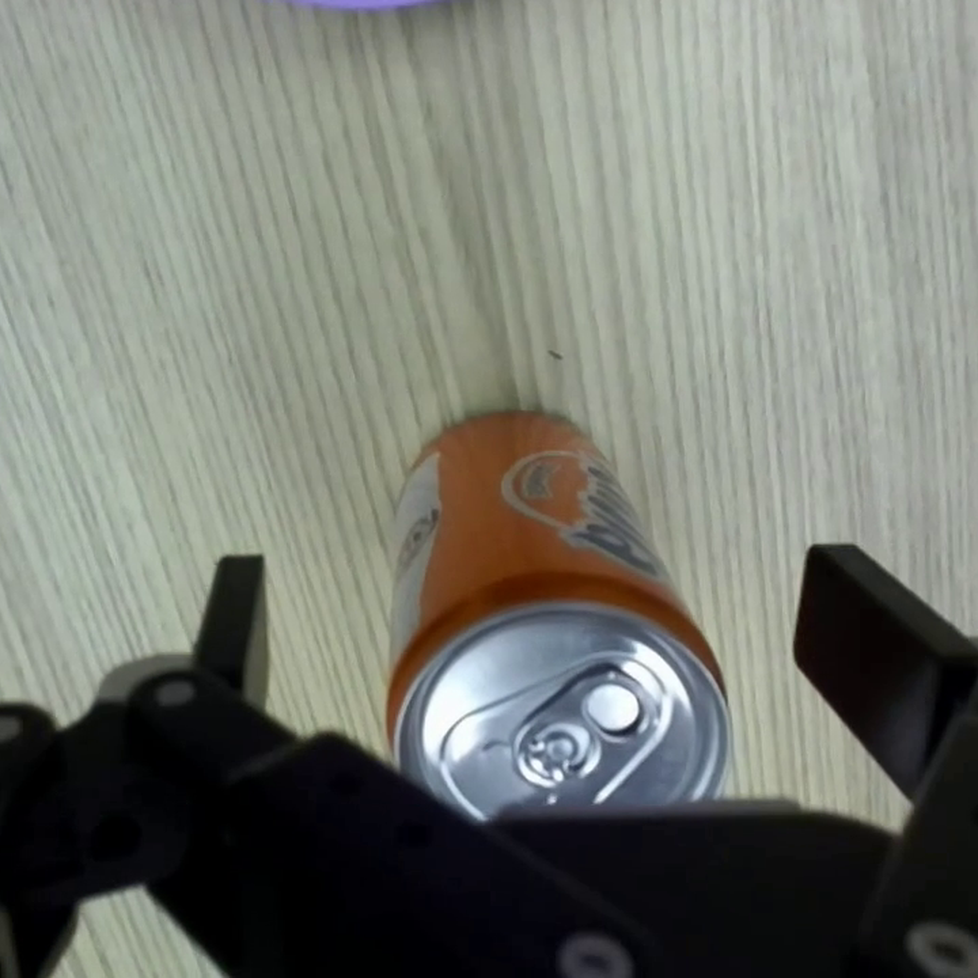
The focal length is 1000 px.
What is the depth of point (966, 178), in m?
0.22
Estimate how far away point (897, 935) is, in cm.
7.1
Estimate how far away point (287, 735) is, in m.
0.11
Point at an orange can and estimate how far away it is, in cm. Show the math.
Pixel: (552, 687)
Edges: (391, 622), (679, 601)
Size in the image = √((679 − 391)² + (622 − 601)²) = 289 px
True size ≈ 4.9 cm
Depth = focal length × true size / size in the image = 1000 × 4.9 / 289 = 17.0 cm
